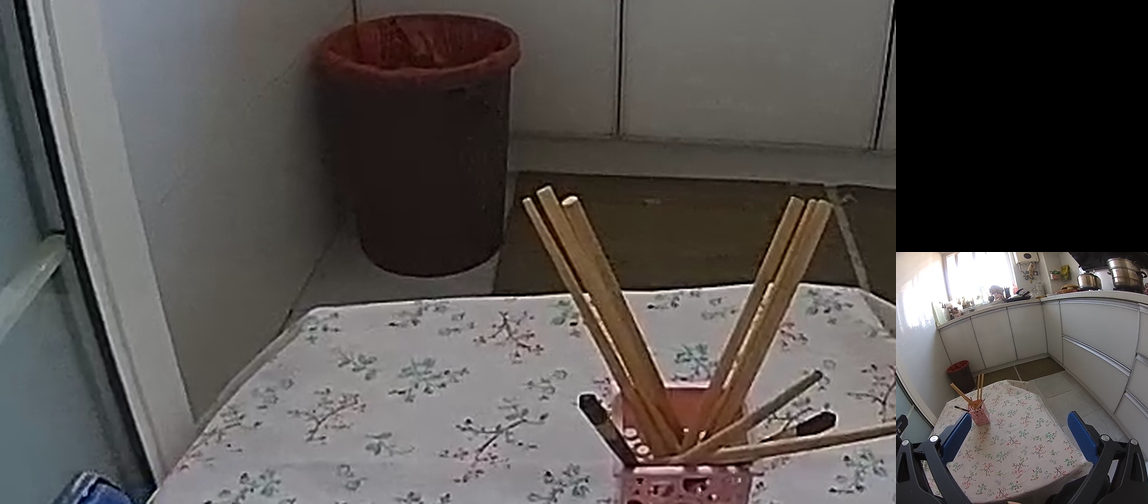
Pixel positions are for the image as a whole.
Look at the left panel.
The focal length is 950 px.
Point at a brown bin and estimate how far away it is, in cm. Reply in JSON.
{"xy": [420, 140], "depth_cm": 117.9}
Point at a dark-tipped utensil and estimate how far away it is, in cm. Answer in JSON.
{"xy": [608, 428], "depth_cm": 49.9}
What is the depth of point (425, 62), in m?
1.341
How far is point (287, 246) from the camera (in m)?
1.190
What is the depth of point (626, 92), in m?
1.421
